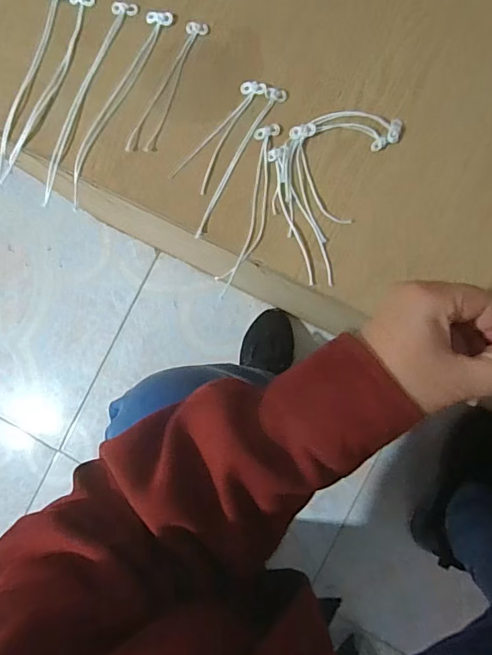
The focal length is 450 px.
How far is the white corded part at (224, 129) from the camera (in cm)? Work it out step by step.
Edge pixels: (265, 83), (199, 193)
True span ≈ 11.4 cm
Span in pixels = √((265 - 199)² + (193 - 83)²) = 128 px
Distance from the camera = focal length · true span / span in pixels = 450 · 11.4 / 128 = 40.1 cm
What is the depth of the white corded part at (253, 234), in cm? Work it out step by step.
Edge pixels: (272, 124), (226, 291)
True span ≈ 15.3 cm
Span in pixels = √((272 - 226)² + (291 - 124)²) = 173 px
Distance from the camera = focal length · true span / span in pixels = 450 · 15.3 / 173 = 39.8 cm
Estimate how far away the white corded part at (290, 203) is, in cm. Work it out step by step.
Edge pixels: (274, 149), (331, 286)
True span ≈ 12.8 cm
Span in pixels = √((331 - 274)² + (286 - 149)²) = 148 px
Distance from the camera = focal length · true span / span in pixels = 450 · 12.8 / 148 = 38.9 cm
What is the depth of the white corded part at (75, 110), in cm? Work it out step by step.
Edge pixels: (136, 5), (44, 201)
True span ≈ 20.4 cm
Span in pixels = √((136 - 44)² + (201 - 5)²) = 217 px
Distance from the camera = focal length · true span / span in pixels = 450 · 20.4 / 217 = 42.3 cm
